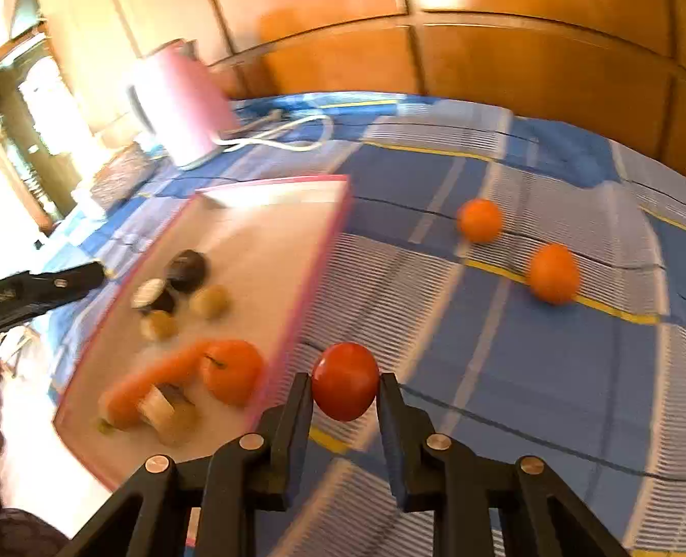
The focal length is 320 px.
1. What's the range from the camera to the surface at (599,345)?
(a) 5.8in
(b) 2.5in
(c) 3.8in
(a) 5.8in
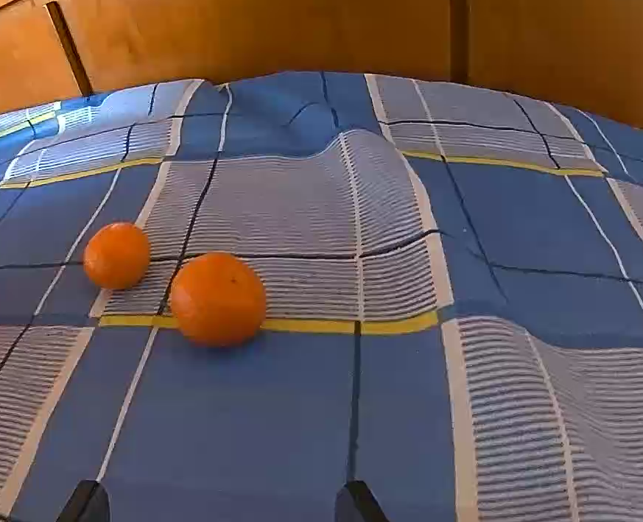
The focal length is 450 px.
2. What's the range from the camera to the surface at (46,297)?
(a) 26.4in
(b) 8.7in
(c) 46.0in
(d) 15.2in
(b) 8.7in
